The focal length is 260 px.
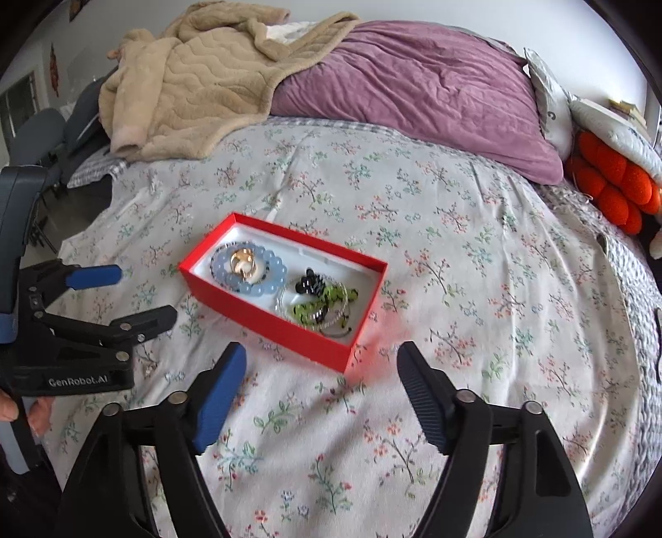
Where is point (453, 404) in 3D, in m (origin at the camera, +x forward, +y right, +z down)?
(0.069, 0.043, 0.041)

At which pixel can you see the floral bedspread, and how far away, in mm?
(476, 290), 267 mm

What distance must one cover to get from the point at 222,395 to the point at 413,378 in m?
0.075

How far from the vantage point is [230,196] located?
38.1 centimetres

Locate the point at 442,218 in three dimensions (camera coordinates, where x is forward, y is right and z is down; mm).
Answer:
(338, 174, -90)

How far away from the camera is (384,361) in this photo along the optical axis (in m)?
0.218

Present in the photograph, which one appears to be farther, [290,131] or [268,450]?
[290,131]

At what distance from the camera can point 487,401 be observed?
0.186 metres

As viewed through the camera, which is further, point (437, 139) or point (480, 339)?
point (437, 139)

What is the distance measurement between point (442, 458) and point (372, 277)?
18.0 centimetres

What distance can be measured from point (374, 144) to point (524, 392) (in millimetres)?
449

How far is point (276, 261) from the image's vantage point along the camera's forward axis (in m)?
0.245

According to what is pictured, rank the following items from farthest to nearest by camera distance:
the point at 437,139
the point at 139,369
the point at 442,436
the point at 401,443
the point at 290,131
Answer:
the point at 437,139 > the point at 290,131 > the point at 139,369 > the point at 401,443 > the point at 442,436

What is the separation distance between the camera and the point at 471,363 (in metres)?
0.211

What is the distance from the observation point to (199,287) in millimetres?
229

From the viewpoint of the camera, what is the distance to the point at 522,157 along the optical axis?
1.420ft

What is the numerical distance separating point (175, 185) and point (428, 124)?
22.93 inches

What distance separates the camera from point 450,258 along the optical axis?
0.964 ft
